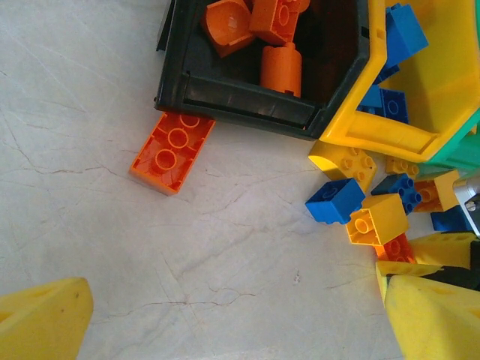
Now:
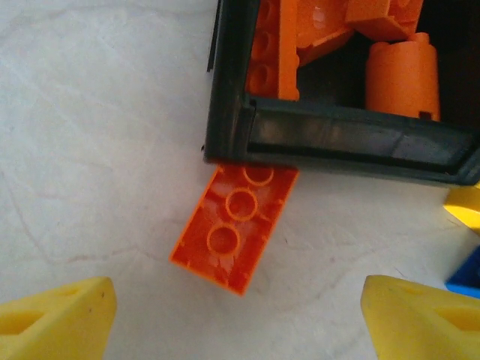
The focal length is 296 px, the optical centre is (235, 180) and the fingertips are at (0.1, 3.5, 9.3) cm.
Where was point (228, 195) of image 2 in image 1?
[170, 131]
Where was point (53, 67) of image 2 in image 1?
[37, 32]
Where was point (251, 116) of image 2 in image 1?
[186, 81]
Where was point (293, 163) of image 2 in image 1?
[211, 114]
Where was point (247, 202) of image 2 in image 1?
[181, 138]
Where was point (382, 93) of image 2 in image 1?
[268, 77]
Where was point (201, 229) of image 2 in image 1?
[151, 152]
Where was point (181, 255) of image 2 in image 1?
[138, 166]
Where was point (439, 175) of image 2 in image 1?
[297, 129]
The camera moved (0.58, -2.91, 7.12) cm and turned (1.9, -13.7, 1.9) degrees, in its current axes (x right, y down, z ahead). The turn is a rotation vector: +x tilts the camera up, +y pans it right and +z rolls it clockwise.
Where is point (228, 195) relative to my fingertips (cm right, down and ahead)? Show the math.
In image 1: (170, 131)
Lens distortion: small
With the camera's turn undone = (170, 131) rotated by (-1.9, 13.7, -1.9) degrees = (241, 143)
Disparity in y = 143 - 195 = -52 px
Pixels from centre = 143 - 180 = -37 px
Depth = (focal length * move down - pixels from centre * move ahead) / disparity = (296 * (-2.91) - (-37) * 7.12) / (-52) = (-861.36 - (-263.44)) / (-52) = -597.92 / (-52) = 11.5 cm
Right of the camera = (x - centre x) * depth / focal length = (228 - 235) * 11.5 / 296 = -0.3 cm
Down from the camera = (y - centre y) * depth / focal length = (195 - 180) * 11.5 / 296 = 0.6 cm
From the fingertips = (right, down, depth) - fingertips = (-0.3, 0.6, 11.5) - (0.1, 3.5, 9.3) = (-0.4, -2.9, 2.2) cm
Between the fingers? no
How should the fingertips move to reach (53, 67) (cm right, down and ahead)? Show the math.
In image 1: (37, 32)
Lens distortion: small
With the camera's turn undone = (37, 32) rotated by (-1.9, 13.7, -1.9) degrees = (125, 65)
Disparity in x = 125 - 53 = 72 px
Pixels from centre = 125 - 235 = -110 px
Depth = (focal length * move right - pixels from centre * move ahead) / disparity = (296 * 0.58 - (-110) * 7.12) / 72 = (171.68 - (-783.2)) / 72 = 954.88 / 72 = 13.3 cm
Right of the camera ~ -8.3 cm
Down from the camera ~ -5.2 cm
From the fingertips = (right, down, depth) - fingertips = (-8.3, -5.2, 13.3) - (0.1, 3.5, 9.3) = (-8.4, -8.7, 4.0) cm
Between the fingers? no
